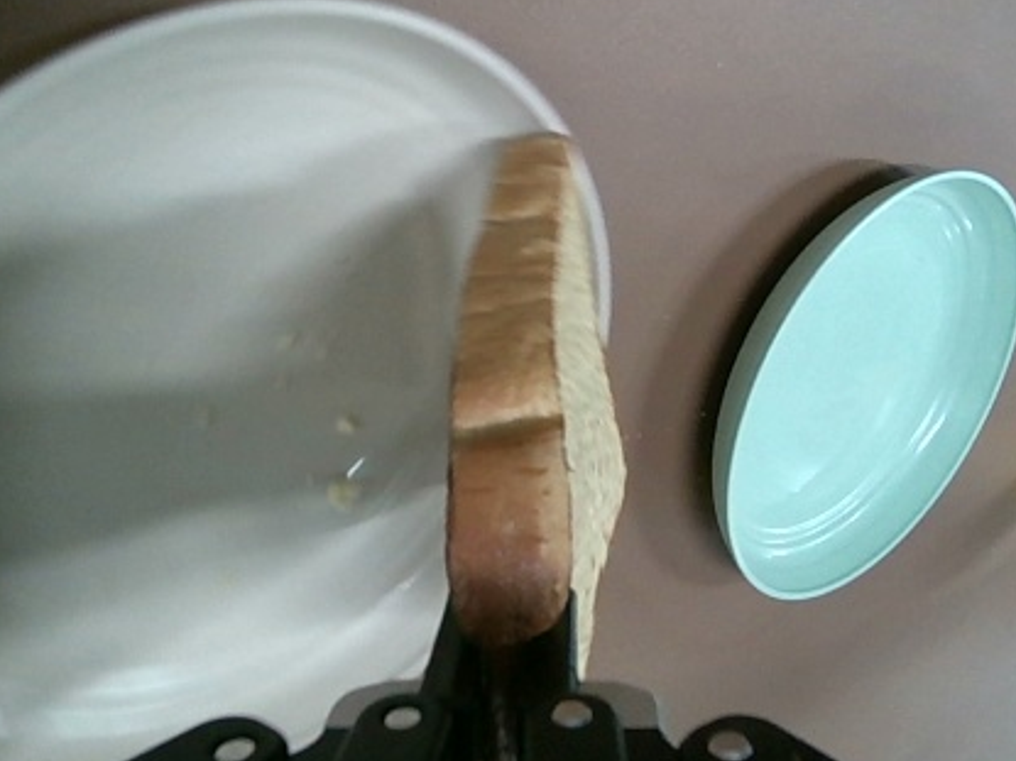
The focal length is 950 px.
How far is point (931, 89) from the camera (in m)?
0.389
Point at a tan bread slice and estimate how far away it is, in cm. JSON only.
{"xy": [537, 493], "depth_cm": 13.7}
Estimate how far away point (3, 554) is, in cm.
21.3
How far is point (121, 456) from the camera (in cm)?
22.1
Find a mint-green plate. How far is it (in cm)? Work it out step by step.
Pixel: (872, 358)
Opposite edges: (761, 587), (969, 171)
Size in pixels = sqrt((969 - 761)^2 + (587 - 171)^2) = 465 px
Actual size ≈ 19.4 cm
Depth = focal length * actual size / size in pixels = 950 * 19.4 / 465 = 39.6 cm
